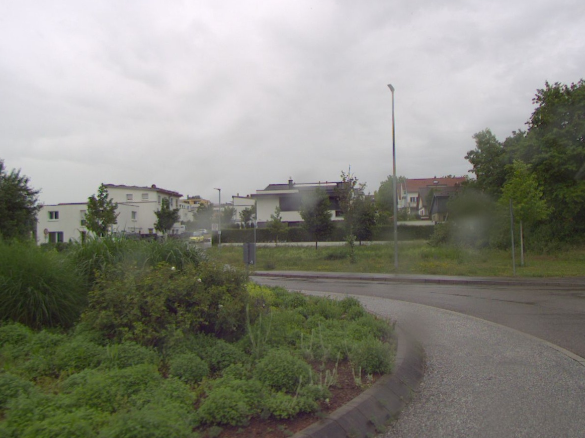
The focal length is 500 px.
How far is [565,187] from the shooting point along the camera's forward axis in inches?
1205

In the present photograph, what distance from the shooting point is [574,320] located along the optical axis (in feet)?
30.0

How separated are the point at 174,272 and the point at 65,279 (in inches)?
59.1

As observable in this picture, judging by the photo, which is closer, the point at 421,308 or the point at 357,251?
the point at 421,308

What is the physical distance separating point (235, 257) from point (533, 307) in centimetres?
2828

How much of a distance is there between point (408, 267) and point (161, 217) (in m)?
54.0

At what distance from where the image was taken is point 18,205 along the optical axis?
37814mm

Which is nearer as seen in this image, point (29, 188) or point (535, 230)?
point (535, 230)

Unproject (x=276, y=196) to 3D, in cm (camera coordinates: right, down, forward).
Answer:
(-215, -282, 6485)

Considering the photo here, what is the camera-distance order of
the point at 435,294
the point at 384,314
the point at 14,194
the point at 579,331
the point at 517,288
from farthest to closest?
the point at 14,194 > the point at 517,288 > the point at 435,294 > the point at 384,314 > the point at 579,331

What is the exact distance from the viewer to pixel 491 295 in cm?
1311

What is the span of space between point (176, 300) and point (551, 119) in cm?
3293

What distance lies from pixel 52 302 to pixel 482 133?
151 ft

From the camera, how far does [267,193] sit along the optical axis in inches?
2525

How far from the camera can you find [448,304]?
11.2 meters

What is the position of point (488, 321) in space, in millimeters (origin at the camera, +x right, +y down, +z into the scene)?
(3388, 1711, 8728)

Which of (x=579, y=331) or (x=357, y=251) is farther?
(x=357, y=251)

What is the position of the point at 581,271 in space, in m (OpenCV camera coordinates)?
(12.47, 2.19, 21.93)

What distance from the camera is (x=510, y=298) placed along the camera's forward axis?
12.5 m

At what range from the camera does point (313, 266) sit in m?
24.8

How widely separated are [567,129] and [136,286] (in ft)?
106

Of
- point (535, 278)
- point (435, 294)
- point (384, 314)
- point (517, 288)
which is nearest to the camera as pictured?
point (384, 314)

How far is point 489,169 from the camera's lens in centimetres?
4661
